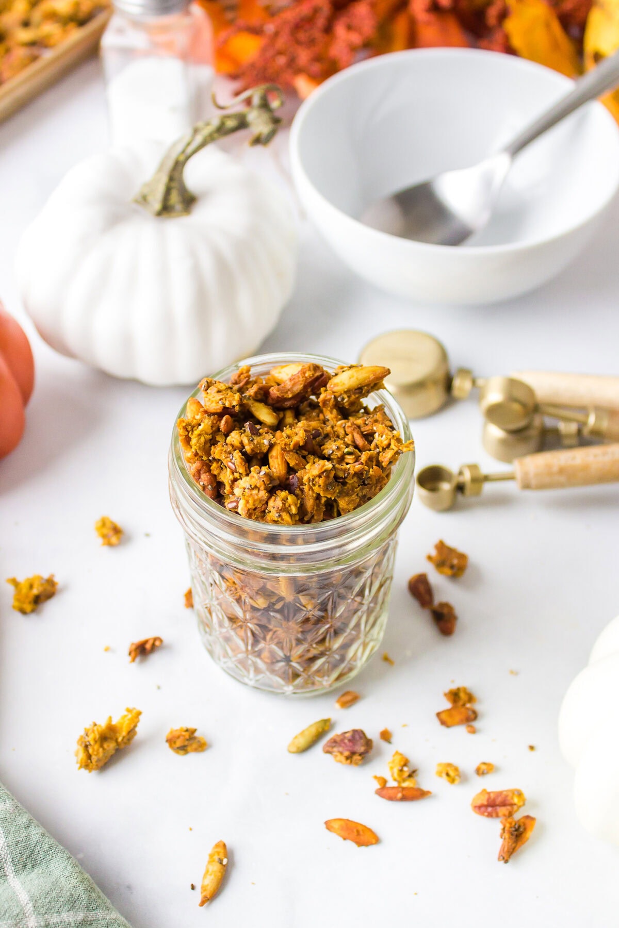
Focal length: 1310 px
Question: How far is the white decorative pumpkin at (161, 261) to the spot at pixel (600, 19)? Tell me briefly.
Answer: Around 265 millimeters.

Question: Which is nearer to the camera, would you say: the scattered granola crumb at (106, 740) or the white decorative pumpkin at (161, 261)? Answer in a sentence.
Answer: The scattered granola crumb is nearer.

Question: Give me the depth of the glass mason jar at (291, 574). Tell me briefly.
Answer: Roughly 378 millimeters.

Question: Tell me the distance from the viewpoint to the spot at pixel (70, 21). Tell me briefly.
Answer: Roughly 667 millimeters from the viewpoint.

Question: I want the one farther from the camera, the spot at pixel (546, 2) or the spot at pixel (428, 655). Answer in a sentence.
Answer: The spot at pixel (546, 2) is deeper.

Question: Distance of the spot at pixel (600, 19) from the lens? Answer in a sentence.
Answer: It's 610 millimeters away.

